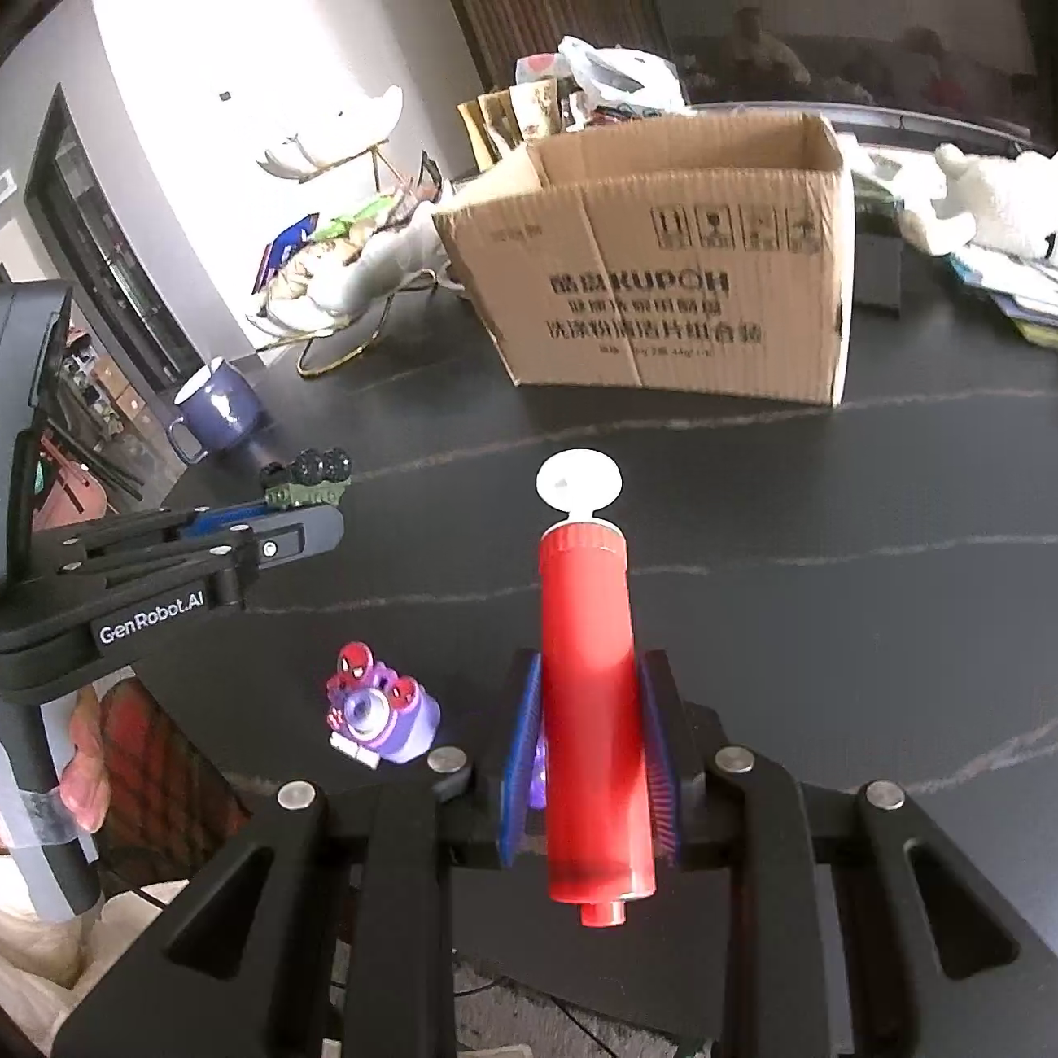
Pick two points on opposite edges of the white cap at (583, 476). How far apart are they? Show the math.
True size ~ 2.4 cm
Edges: (553, 506), (605, 455)
Apparent size = sqrt((605 - 553)**2 + (506 - 455)**2) = 73 px
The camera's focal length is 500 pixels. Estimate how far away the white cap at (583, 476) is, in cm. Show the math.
Depth = focal length * true size / apparent size = 500 * 2.4 / 73 = 16.4 cm
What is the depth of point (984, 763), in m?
0.141
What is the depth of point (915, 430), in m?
0.251
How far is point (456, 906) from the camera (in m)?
0.163
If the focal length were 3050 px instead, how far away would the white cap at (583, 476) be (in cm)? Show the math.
Depth = focal length * true size / apparent size = 3050 * 2.4 / 73 = 100.3 cm
